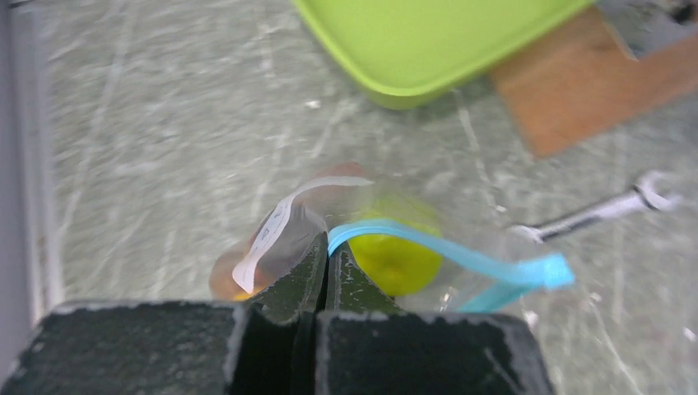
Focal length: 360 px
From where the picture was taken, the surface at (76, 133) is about 43.4cm away.
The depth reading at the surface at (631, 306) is 39.6cm.
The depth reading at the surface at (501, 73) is 43.7cm.
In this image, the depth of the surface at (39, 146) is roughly 43.7cm.
